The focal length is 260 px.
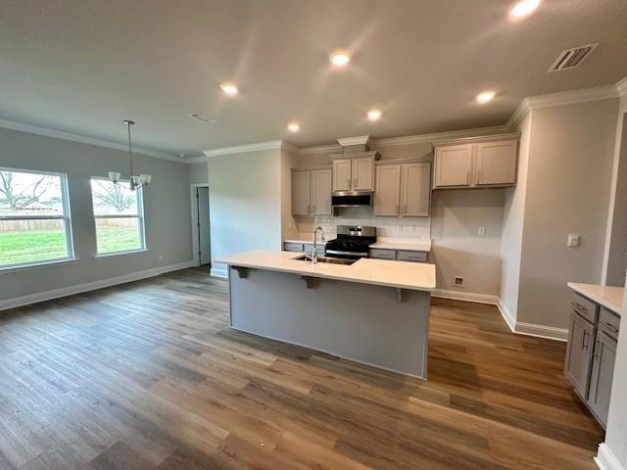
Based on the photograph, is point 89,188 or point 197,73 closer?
point 197,73

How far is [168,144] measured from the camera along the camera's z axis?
5059mm

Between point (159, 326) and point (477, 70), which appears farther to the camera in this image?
point (159, 326)

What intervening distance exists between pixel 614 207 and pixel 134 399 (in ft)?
15.7

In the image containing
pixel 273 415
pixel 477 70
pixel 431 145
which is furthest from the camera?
pixel 431 145

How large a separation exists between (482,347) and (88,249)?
6340 mm

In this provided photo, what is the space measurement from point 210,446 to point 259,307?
1.51 m

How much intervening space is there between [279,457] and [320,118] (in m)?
3.58

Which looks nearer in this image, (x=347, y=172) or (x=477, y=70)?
(x=477, y=70)

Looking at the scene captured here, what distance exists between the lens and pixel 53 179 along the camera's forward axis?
433 centimetres

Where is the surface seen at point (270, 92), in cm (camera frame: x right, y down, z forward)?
(-46, -153, 280)

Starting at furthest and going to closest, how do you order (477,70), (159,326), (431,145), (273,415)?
(431,145) > (159,326) > (477,70) > (273,415)

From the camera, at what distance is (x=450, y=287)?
4.32 m

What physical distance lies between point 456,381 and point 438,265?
7.86 feet

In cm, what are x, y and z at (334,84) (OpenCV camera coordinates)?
(21, -151, 262)

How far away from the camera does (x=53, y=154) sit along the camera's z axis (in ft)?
14.0

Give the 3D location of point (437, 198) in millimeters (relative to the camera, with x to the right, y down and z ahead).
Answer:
(2031, -602, 4262)

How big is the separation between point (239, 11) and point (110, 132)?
3.93 m

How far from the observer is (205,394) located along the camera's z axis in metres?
2.10

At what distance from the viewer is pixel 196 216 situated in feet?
22.3

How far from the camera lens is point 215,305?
13.1 ft

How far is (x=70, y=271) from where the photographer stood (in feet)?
14.9

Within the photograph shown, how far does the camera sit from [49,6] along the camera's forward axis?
1615 mm
